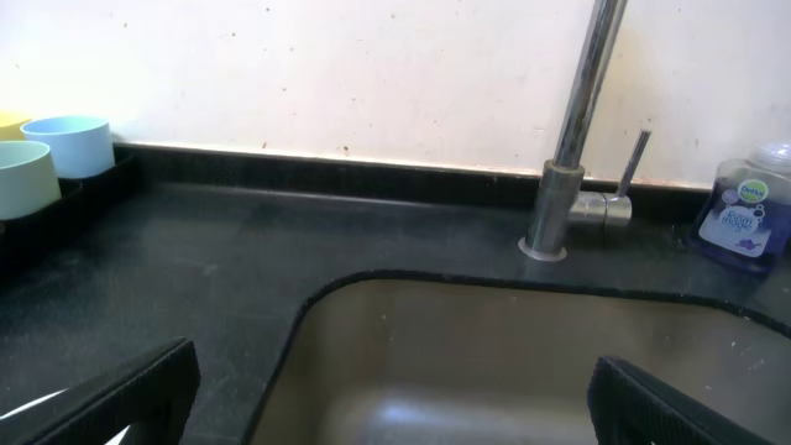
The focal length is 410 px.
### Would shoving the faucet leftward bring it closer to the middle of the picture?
yes

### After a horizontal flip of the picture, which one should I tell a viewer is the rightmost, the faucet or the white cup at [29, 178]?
the white cup

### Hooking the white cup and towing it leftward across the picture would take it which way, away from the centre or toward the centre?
away from the centre

